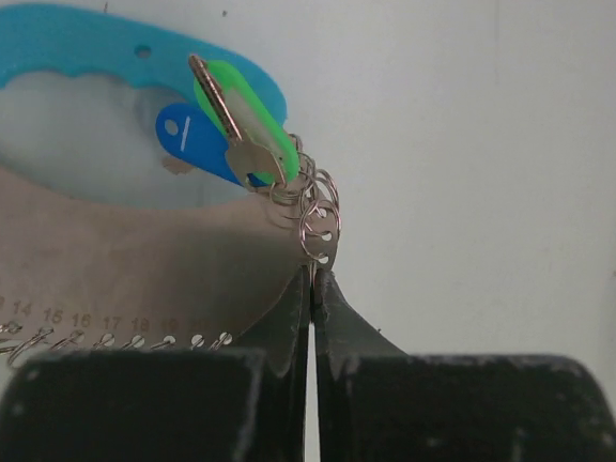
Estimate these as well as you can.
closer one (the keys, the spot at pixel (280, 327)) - the spot at pixel (280, 327)
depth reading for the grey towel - grey towel not visible
